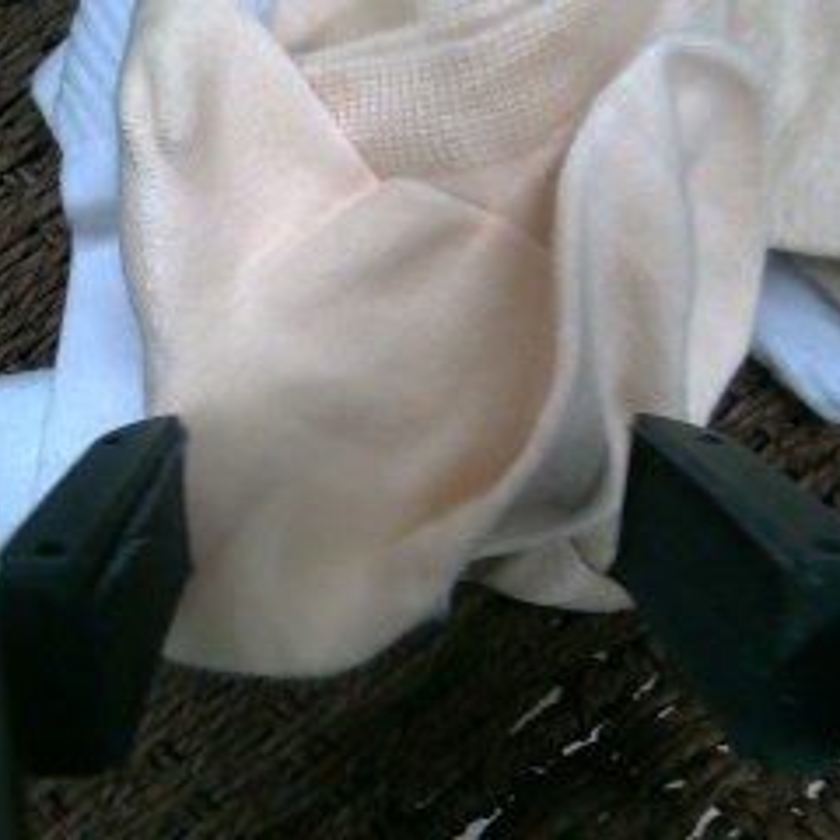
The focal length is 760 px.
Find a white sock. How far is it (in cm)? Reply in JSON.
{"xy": [810, 341], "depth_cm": 15.9}
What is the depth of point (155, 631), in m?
0.082
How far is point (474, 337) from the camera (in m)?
0.094
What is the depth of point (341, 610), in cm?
9.7
